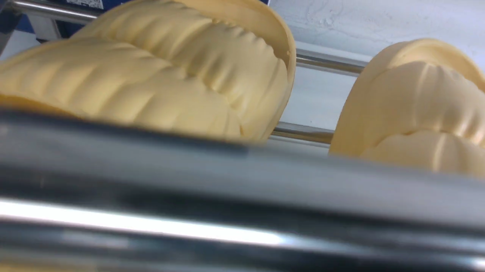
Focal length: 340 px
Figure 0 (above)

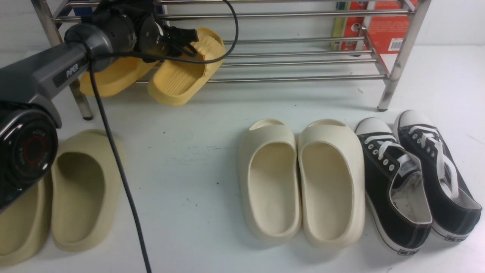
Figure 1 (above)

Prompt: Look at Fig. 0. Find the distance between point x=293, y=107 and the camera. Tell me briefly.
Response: It's roughly 29.9 centimetres from the lens.

